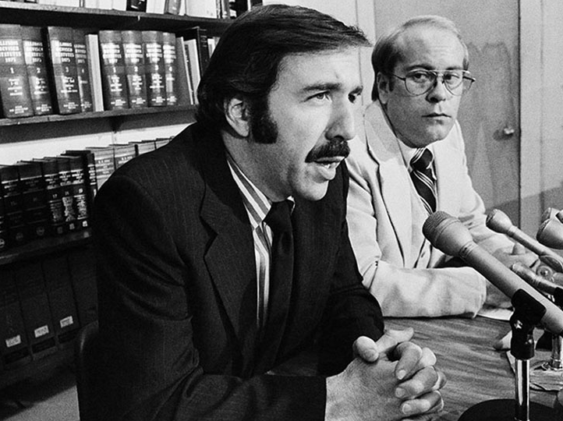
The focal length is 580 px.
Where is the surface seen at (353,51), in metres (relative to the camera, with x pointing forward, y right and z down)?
(1.15, 0.14, -0.32)

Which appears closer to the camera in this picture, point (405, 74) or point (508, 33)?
point (405, 74)

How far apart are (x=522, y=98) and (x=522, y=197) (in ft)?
1.90

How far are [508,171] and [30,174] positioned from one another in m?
2.63

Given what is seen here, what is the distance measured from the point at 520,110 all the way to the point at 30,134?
2610 mm

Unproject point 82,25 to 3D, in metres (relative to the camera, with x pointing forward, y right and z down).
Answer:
(2.52, -0.87, -0.81)

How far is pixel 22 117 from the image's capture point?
2108 millimetres

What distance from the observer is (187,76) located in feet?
8.65

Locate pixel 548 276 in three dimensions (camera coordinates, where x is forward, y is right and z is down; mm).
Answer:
(1201, 554, 137)

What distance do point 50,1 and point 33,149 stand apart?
2.10 feet

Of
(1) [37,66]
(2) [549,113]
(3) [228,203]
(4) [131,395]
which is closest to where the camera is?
(4) [131,395]

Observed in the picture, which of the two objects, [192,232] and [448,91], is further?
[448,91]

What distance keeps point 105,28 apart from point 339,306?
6.36 feet

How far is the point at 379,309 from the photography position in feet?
4.11

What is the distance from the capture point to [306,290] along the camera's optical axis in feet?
4.03

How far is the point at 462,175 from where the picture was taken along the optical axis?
1.89 metres

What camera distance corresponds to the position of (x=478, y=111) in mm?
3475

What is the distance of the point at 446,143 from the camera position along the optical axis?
1861 mm

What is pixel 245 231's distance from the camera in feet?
3.64

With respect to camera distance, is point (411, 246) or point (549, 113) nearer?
point (411, 246)

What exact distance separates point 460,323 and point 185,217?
23.6 inches

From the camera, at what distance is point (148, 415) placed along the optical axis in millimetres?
892

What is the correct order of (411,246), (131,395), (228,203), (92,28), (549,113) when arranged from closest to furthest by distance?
1. (131,395)
2. (228,203)
3. (411,246)
4. (92,28)
5. (549,113)
